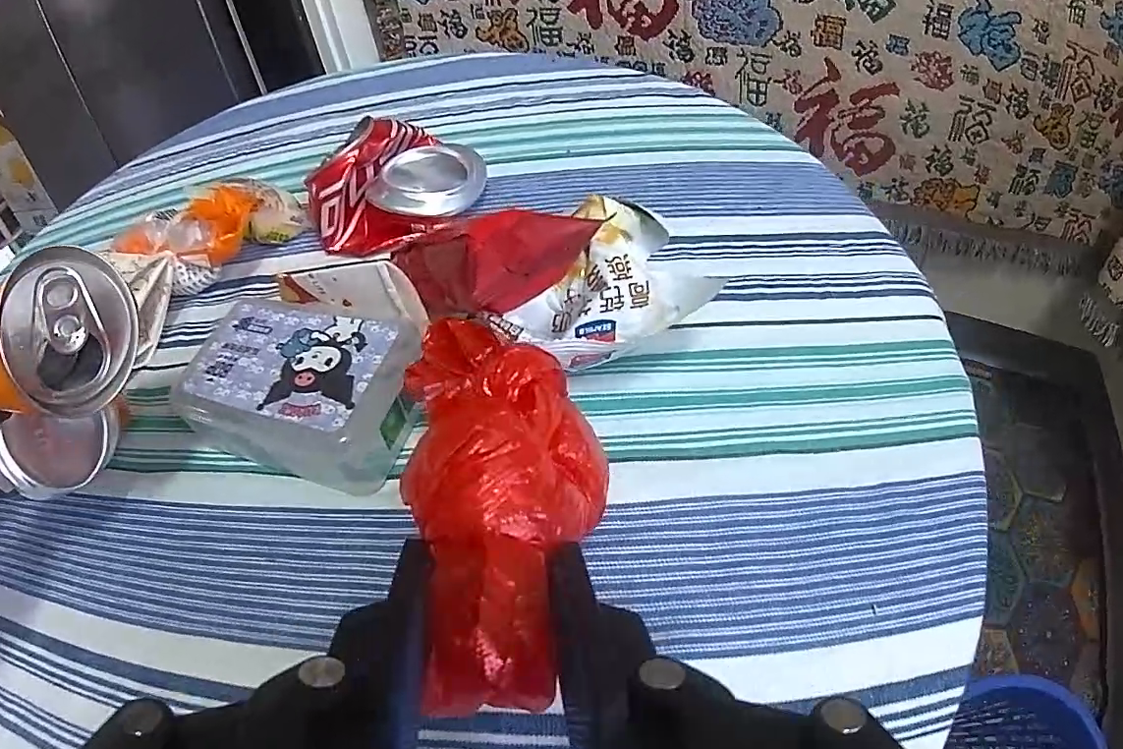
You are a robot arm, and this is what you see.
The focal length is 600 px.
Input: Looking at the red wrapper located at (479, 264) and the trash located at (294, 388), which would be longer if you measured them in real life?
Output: The trash.
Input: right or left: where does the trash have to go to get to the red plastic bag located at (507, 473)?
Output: Right.
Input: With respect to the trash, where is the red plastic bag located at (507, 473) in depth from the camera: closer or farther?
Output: Closer.
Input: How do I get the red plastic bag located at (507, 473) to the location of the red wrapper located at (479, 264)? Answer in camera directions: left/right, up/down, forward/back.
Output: 0.6 centimeters left, 4.8 centimeters up and 3.7 centimeters forward.
